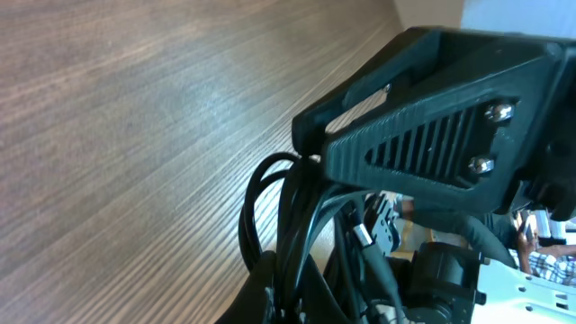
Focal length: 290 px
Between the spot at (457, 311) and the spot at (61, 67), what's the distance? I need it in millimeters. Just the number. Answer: 418
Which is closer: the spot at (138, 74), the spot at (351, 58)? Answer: spot at (138, 74)
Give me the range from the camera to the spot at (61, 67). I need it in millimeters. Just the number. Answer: 205
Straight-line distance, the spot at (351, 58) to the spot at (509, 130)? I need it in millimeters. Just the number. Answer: 435
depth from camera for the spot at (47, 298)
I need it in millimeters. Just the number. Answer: 189
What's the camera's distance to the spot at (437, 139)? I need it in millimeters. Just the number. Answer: 103
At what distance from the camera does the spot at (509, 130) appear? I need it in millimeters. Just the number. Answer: 101
